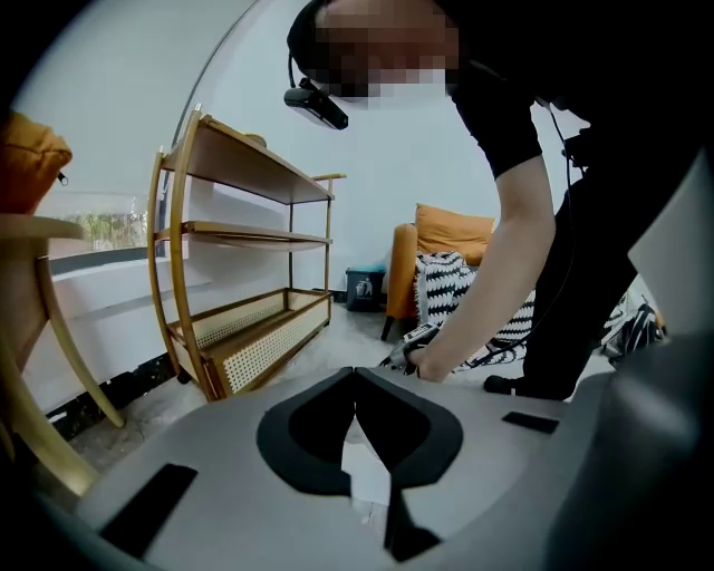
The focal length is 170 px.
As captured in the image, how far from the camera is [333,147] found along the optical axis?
119.8 centimetres

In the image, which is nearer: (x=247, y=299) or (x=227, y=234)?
(x=227, y=234)

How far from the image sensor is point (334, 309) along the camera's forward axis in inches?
45.39

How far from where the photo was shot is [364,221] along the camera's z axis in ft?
4.171

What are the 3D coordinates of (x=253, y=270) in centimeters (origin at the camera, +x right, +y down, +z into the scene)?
(-48.1, -7.0, 72.8)

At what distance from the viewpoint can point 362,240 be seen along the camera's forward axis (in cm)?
129.8

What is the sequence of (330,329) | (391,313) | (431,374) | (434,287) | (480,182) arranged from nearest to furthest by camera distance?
(431,374) < (434,287) < (391,313) < (330,329) < (480,182)

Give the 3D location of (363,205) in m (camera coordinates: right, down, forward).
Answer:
(0.061, -0.626, 1.252)

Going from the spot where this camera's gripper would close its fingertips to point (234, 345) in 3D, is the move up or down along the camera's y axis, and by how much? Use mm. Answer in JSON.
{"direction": "down", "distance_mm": 89}

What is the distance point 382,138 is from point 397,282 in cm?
127.2

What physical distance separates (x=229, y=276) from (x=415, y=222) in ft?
3.460

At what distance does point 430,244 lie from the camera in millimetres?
993

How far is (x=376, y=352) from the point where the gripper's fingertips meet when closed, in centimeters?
62.3

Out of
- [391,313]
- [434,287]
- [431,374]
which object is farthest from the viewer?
[391,313]

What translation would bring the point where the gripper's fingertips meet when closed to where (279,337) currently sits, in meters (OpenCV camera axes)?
(-0.251, 0.114, 0.391)

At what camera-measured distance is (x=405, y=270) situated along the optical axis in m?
0.637

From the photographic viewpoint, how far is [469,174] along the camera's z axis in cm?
104.0

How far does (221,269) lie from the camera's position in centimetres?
55.7

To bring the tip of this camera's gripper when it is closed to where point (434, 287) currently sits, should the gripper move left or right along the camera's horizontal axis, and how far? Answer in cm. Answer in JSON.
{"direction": "right", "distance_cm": 28.6}

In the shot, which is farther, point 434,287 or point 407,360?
point 434,287

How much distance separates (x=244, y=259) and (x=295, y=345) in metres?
0.440

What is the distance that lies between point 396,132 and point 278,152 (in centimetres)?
97.1

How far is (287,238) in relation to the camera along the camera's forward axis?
1.613 ft

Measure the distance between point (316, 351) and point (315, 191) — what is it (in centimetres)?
67.6

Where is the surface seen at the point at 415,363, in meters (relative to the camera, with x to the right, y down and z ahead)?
(0.102, 0.133, 0.263)

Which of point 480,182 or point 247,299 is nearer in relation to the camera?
point 247,299

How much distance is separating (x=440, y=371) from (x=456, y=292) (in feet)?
1.420
